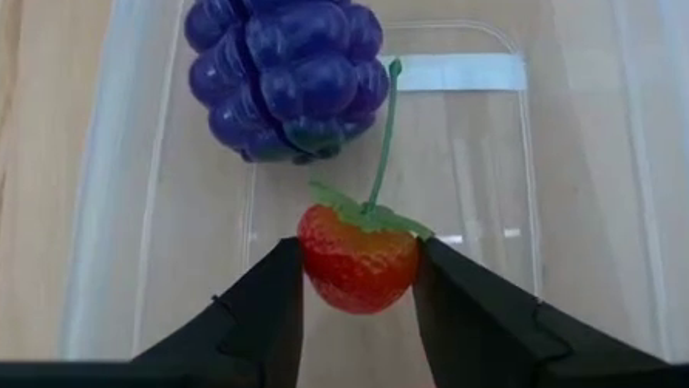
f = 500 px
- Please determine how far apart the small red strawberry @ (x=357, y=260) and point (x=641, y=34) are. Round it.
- Estimated: 11 cm.
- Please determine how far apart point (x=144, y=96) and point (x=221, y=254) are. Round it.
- Estimated: 6 cm.
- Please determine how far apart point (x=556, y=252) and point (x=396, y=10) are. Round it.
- Estimated: 9 cm.
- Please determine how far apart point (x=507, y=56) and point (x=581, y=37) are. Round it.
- Estimated: 2 cm.
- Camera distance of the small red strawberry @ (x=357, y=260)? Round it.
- The small red strawberry @ (x=357, y=260) sits about 10 cm away.
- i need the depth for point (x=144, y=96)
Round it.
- That's 16 cm.
